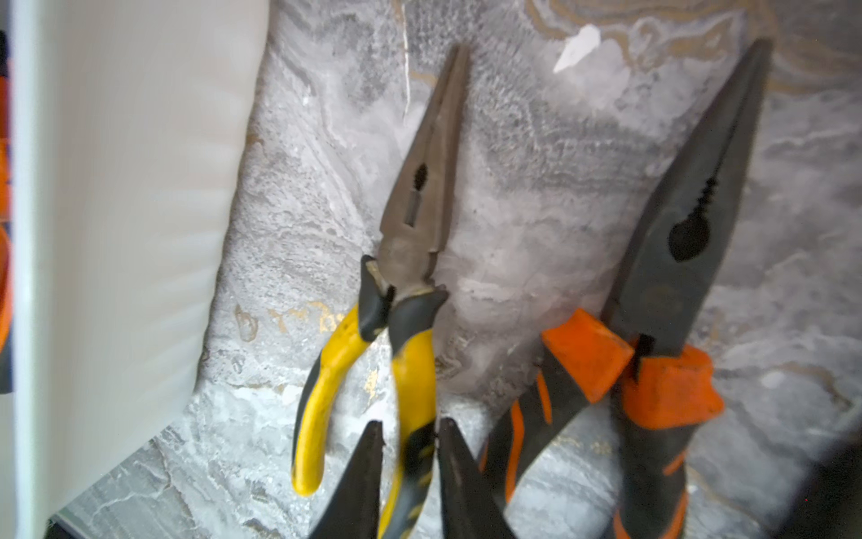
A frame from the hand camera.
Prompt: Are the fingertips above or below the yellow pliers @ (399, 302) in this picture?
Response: Below.

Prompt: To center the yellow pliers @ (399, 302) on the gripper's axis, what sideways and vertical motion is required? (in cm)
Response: left: 0.6 / up: 3.8

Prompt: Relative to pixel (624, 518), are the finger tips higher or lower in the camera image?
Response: Higher.

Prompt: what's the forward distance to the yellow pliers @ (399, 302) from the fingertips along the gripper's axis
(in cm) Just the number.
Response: 1.4

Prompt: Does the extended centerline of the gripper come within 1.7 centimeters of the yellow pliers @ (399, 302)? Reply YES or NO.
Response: NO.

